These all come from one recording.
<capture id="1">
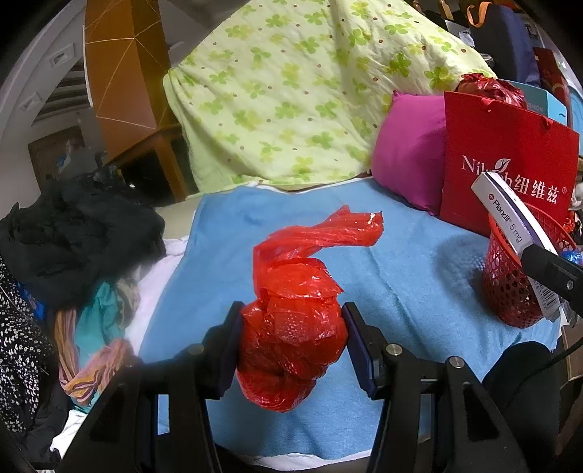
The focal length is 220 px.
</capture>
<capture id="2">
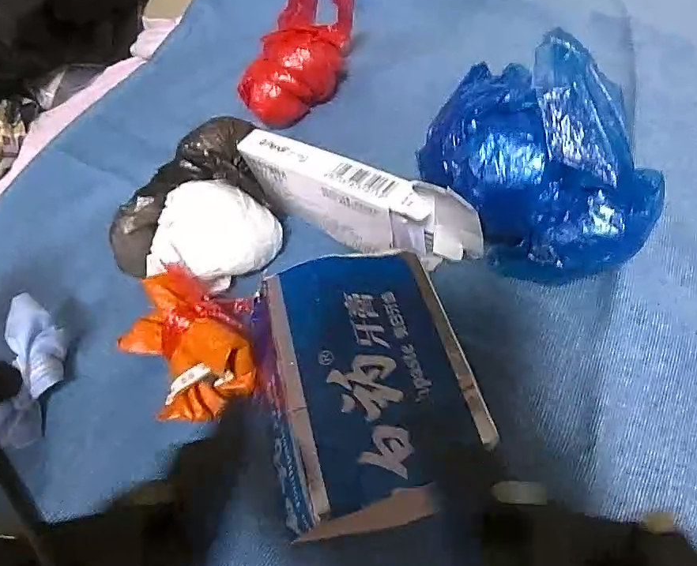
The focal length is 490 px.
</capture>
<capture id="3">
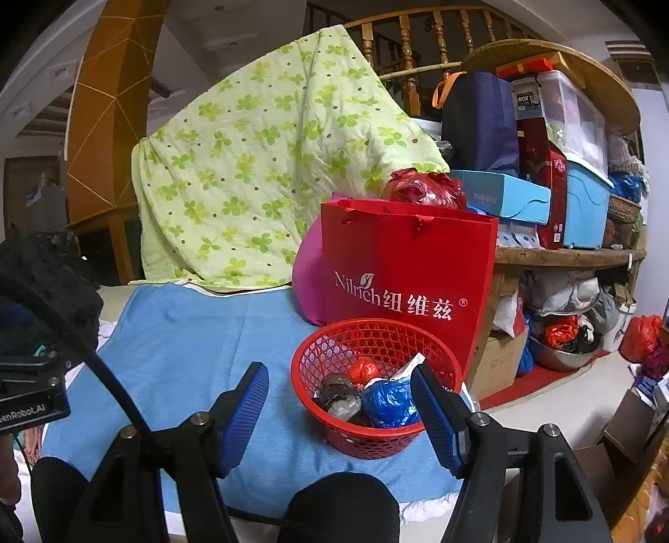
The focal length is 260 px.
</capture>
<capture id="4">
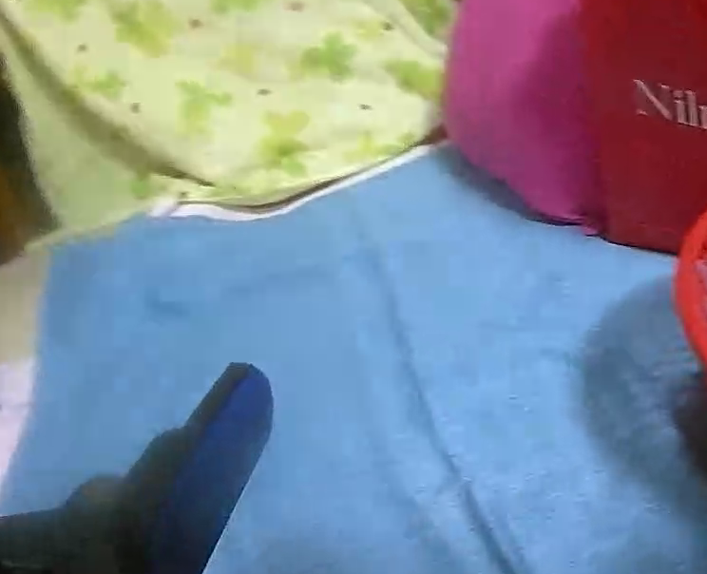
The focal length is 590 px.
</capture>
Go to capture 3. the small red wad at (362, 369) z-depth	0.406m
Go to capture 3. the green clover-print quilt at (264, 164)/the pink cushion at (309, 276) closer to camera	The pink cushion
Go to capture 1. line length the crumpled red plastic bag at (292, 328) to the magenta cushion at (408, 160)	0.609m
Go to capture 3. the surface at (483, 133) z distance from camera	0.601m
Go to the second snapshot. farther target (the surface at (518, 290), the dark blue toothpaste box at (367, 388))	The surface at (518, 290)
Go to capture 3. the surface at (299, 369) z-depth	0.342m
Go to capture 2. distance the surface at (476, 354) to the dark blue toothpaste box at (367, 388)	0.066m
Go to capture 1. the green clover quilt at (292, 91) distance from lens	0.875m
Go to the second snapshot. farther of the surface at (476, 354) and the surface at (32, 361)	The surface at (32, 361)
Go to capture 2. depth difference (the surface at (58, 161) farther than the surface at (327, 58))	0.096m
